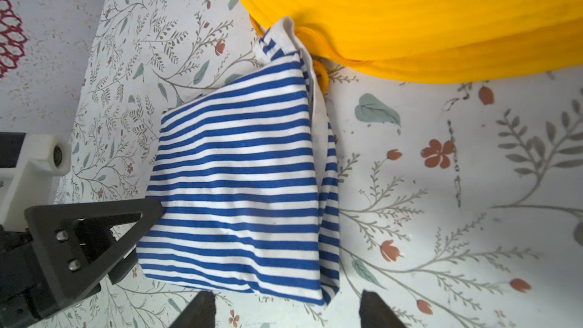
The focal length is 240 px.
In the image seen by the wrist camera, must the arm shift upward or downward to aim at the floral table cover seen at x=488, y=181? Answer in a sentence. Seen from the hand camera, aiming at the floral table cover calls for a shift up.
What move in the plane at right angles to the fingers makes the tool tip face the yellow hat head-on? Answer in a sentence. The lateral and vertical move bringing the gripper in line with the yellow hat is 0.078 m to the right and 0.097 m up.
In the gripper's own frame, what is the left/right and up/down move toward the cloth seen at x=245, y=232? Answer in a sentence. In the tool frame, pointing the fingers straight at the cloth seen at x=245, y=232 calls for a shift of 0.028 m to the left and 0.027 m down.
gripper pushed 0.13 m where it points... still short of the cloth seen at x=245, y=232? no
